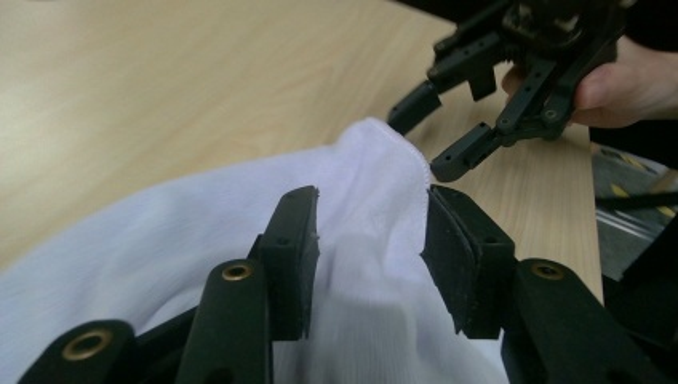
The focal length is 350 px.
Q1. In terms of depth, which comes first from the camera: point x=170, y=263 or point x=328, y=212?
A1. point x=170, y=263

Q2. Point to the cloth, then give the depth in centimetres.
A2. x=160, y=240, 16.9 cm

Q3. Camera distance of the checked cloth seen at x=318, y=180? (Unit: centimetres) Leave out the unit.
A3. Not in frame

